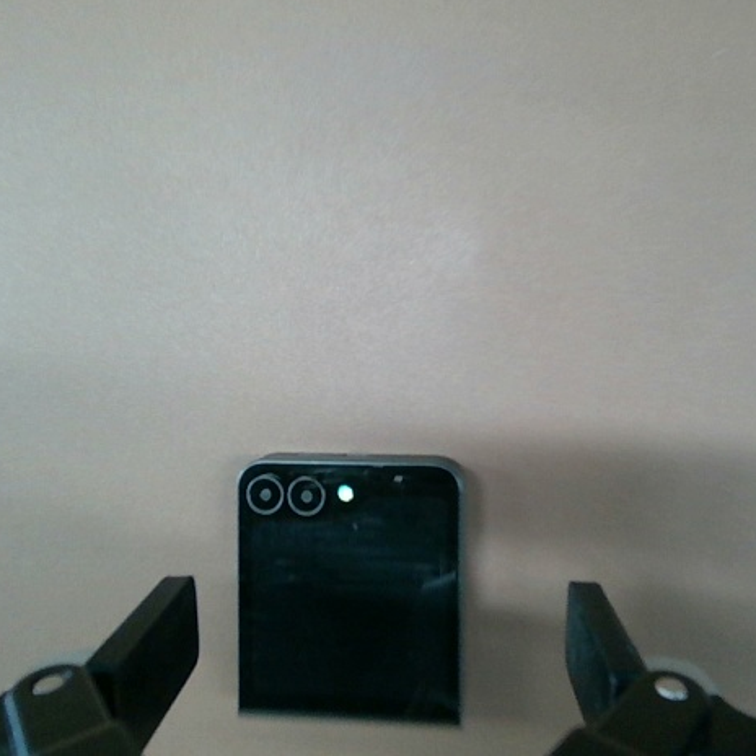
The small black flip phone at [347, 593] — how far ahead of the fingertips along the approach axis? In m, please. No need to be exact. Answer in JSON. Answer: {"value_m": 0.03}
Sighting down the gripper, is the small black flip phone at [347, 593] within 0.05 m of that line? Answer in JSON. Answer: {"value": true}
